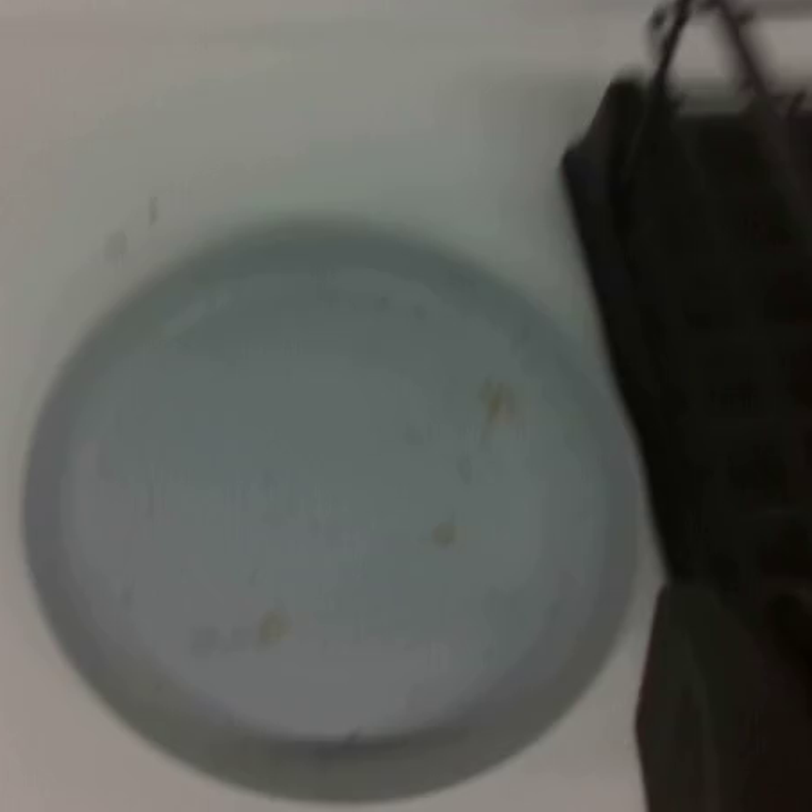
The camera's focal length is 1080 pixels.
Q: Looking at the grey plate, how wide is it? No need to be exact.
A: roughly 0.18 m
Q: Can you tell how far the grey plate is from the camera? No need to be exact.
A: roughly 0.33 m
